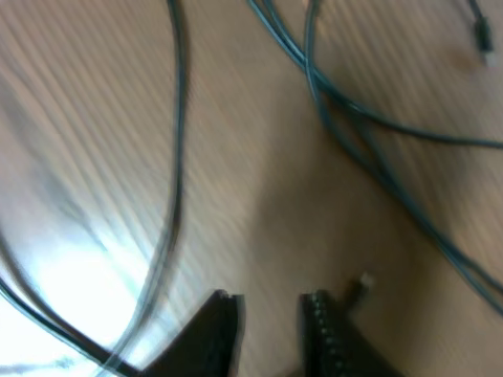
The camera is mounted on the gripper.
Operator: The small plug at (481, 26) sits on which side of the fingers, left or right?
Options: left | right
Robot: right
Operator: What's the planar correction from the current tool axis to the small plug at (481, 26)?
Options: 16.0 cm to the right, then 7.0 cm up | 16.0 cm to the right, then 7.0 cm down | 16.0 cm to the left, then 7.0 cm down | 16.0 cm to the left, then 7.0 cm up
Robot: 16.0 cm to the right, then 7.0 cm up
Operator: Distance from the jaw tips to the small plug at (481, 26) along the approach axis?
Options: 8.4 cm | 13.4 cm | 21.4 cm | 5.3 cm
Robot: 21.4 cm
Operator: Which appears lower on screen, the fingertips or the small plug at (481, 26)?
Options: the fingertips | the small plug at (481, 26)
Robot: the fingertips
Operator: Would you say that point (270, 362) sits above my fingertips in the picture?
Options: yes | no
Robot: no
